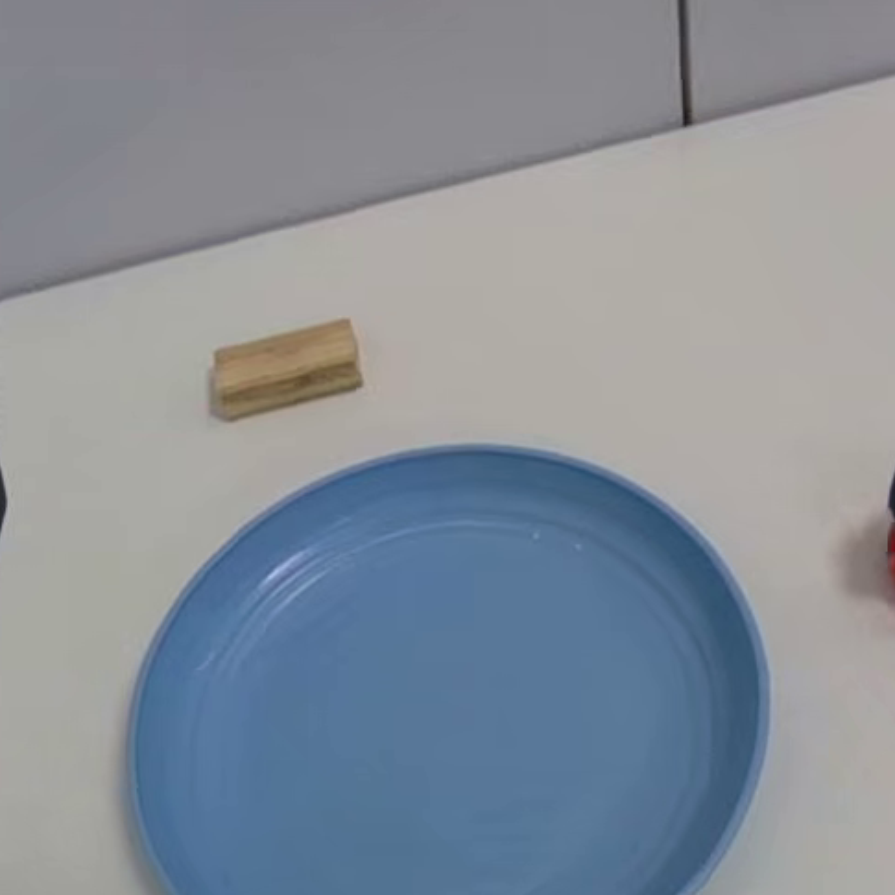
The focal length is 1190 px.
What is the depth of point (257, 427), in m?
0.504
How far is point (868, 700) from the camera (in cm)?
36.3
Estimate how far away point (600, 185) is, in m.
0.556
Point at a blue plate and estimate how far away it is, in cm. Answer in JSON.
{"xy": [451, 694], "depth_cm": 39.0}
